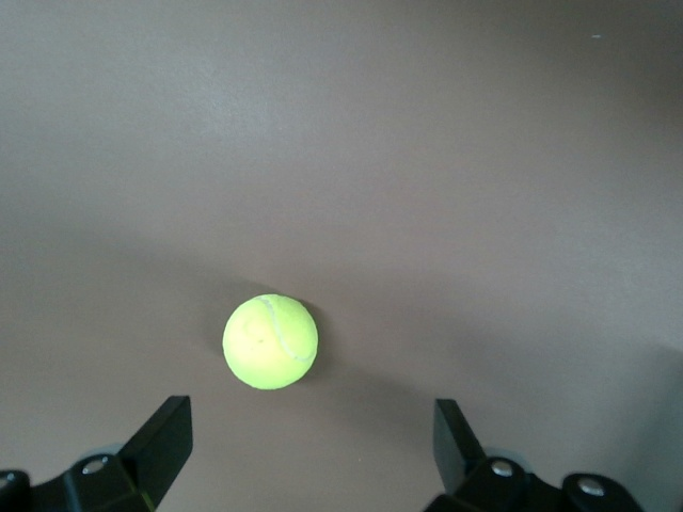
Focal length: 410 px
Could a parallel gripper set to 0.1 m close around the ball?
yes
